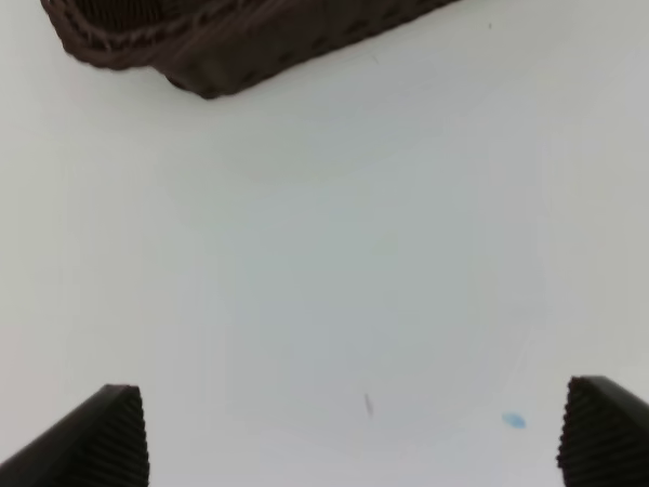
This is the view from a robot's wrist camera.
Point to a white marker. No white marker in view, so I can't say.
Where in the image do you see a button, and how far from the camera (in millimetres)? I can't see the button here.
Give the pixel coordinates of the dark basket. (252, 34)
